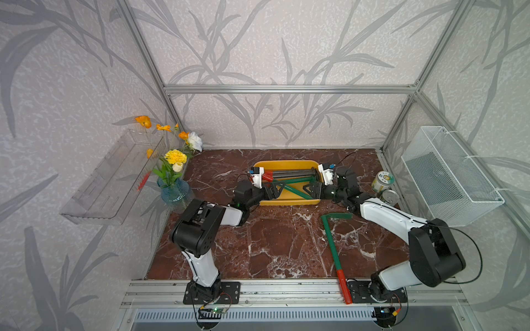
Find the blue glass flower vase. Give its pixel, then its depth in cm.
(174, 193), 89.1 cm
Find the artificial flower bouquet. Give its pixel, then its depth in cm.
(176, 156), 77.2 cm
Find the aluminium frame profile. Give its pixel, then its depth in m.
(169, 90), 0.950 m
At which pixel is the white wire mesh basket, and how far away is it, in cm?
(463, 199), 60.8 cm
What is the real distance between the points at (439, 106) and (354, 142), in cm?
46.3
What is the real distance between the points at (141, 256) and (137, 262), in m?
0.028
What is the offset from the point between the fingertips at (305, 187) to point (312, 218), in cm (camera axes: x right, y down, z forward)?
4.4, 15.2, 8.1
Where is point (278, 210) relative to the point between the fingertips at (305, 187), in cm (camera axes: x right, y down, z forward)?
-11.8, 11.8, 11.1
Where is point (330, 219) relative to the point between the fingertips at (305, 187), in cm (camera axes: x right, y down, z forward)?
12.4, 15.4, 7.2
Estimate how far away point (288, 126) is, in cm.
116.3
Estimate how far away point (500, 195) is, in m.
0.590
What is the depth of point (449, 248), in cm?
45.2
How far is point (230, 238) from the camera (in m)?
0.890
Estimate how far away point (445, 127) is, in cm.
78.7
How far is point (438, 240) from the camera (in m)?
0.483
